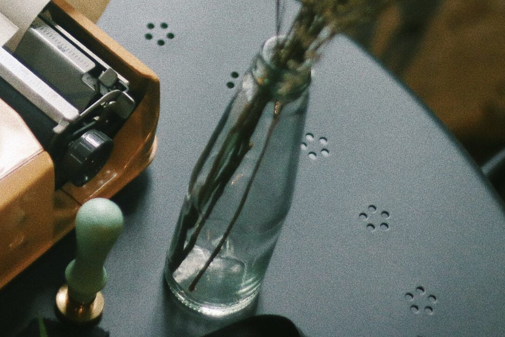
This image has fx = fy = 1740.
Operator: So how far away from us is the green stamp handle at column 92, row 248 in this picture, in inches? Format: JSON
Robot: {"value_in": 35.5}
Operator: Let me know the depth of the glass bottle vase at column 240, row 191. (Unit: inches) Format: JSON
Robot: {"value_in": 35.8}
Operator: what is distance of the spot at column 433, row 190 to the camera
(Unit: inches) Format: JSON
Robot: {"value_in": 41.9}
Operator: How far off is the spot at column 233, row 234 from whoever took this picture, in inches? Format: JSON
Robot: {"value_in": 37.2}
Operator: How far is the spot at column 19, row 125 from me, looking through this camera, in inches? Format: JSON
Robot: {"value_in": 37.1}
